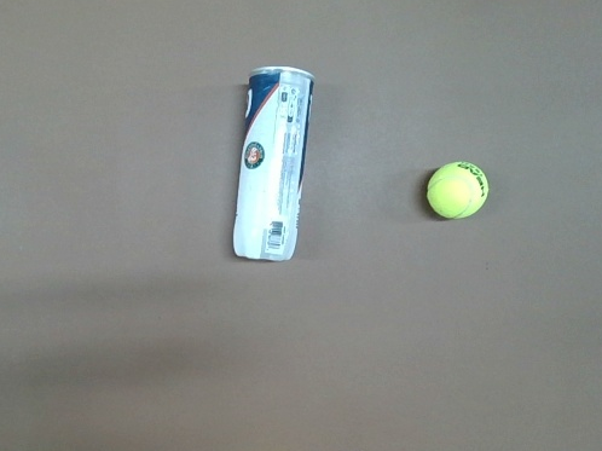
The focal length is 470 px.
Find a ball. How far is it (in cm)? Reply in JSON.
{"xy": [458, 191], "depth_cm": 53.4}
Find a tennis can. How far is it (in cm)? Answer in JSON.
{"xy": [275, 163], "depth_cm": 51.9}
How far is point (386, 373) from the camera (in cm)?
62.6
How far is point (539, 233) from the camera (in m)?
0.60
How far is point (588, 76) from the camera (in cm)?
56.5
